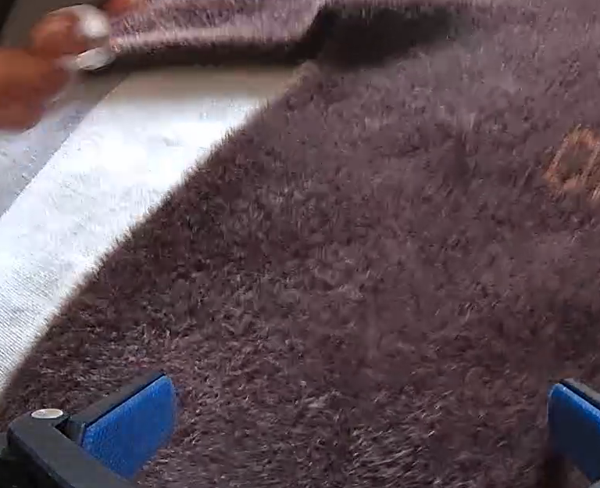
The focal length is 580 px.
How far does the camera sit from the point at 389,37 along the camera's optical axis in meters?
0.30

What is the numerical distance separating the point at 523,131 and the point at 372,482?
15.4 centimetres

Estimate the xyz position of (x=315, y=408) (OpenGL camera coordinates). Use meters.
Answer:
(0.004, -0.051, -0.176)

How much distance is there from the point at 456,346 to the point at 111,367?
0.420 feet

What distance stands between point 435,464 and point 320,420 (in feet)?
0.12

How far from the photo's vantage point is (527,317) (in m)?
0.17

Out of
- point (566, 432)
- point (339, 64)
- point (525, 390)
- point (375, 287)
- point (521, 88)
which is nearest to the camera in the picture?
point (566, 432)

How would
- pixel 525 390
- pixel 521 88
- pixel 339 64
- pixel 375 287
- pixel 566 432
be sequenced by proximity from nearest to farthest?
pixel 566 432
pixel 525 390
pixel 375 287
pixel 521 88
pixel 339 64

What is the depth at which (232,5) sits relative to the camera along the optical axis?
377mm

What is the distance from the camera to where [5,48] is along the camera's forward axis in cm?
16.9

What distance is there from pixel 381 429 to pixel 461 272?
61mm

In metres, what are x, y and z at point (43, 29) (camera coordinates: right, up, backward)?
(-0.086, 0.070, -0.170)

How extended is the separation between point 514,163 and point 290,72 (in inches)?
6.04

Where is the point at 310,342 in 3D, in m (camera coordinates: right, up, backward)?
(0.003, -0.033, -0.192)

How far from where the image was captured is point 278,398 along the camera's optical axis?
0.18 metres

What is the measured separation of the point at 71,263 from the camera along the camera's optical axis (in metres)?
0.28

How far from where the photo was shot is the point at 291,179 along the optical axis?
9.61 inches

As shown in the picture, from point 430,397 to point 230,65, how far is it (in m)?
0.25

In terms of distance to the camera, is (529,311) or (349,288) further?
(349,288)

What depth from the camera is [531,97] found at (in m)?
0.24

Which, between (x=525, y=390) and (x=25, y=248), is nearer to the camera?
(x=525, y=390)

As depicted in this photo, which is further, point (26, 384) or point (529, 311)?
point (26, 384)

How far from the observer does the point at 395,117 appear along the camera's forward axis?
10.08 inches
